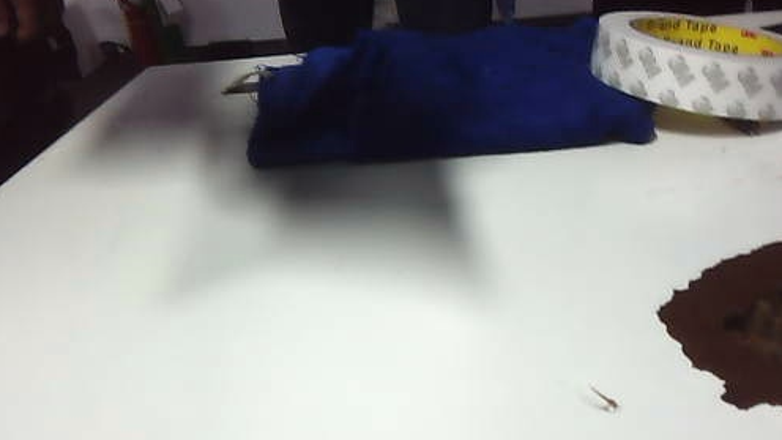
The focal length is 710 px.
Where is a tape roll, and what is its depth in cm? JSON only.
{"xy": [694, 63], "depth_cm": 33.6}
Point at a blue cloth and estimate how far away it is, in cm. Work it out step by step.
Pixel: (396, 95)
Edges: (259, 102), (601, 83)
Apparent size = √((601 − 259)² + (102 − 83)²) = 343 px
Real size ≈ 19.5 cm
Distance from the camera = focal length × real size ÷ apparent size = 710 × 19.5 ÷ 343 = 40.4 cm
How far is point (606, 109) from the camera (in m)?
0.353
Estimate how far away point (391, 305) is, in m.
0.252
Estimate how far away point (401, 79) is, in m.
0.406
